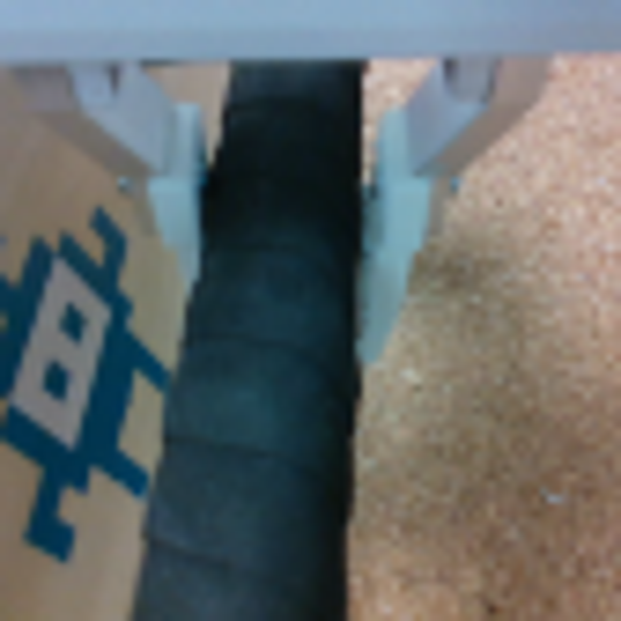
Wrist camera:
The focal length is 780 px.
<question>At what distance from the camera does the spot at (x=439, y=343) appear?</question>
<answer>Somewhere near 29.6 cm.</answer>
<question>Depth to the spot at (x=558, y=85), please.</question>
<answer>35.1 cm, roughly.</answer>
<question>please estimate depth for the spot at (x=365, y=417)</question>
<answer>Approximately 28.8 cm.</answer>
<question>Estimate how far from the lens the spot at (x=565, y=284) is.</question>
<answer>29.2 cm from the camera.</answer>
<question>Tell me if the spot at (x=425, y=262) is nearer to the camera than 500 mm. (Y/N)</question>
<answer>Y.</answer>
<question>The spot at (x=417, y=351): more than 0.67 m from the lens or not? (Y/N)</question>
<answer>N.</answer>
